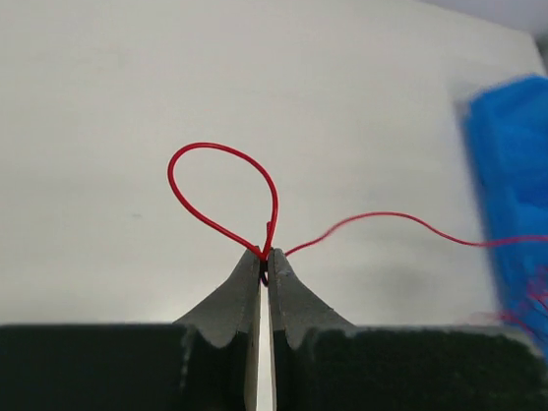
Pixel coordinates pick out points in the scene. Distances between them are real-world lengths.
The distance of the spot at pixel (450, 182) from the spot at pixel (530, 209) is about 6.8 inches.
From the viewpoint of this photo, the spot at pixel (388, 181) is 21.4 inches away.
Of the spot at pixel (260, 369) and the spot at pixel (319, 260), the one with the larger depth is the spot at pixel (319, 260).
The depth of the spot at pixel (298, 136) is 20.0 inches.
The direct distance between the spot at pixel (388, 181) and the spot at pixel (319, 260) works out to 6.5 inches.
